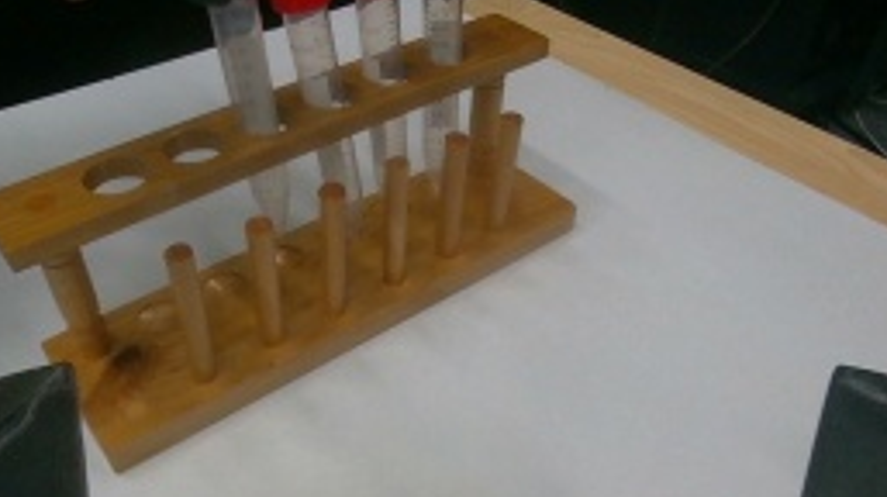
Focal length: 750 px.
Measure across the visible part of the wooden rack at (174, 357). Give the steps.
Physical size: about 21.6 cm
Edge pixels: (65, 326), (503, 113)
Size in pixels = sqrt((503 - 65)^2 + (326 - 113)^2) = 487 px
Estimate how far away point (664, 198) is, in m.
0.387
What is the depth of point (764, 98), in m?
1.472
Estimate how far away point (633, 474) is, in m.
0.271
